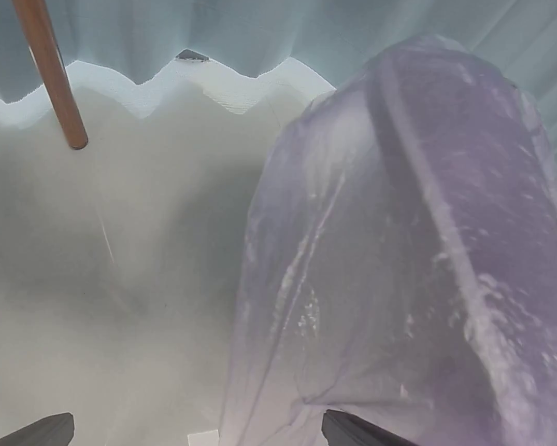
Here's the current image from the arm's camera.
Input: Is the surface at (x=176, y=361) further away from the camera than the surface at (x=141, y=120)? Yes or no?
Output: No
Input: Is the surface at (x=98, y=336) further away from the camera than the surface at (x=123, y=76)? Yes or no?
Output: No
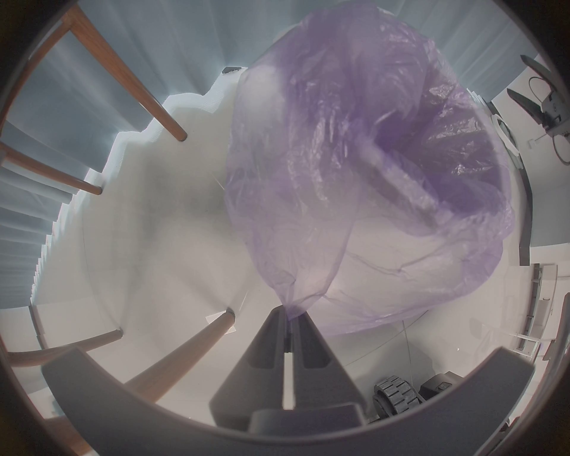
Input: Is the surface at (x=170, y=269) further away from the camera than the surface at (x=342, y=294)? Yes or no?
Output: Yes
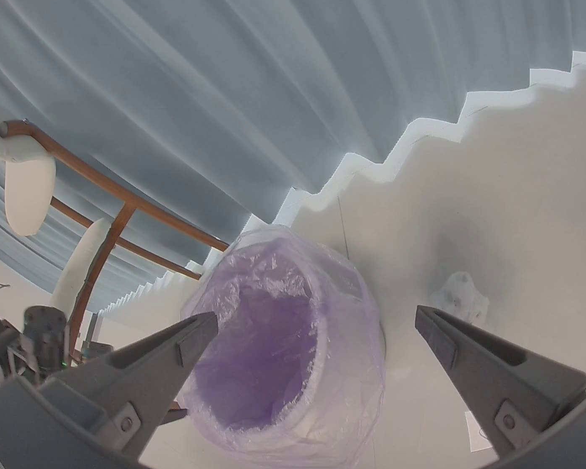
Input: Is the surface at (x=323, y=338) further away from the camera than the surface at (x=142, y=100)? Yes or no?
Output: No
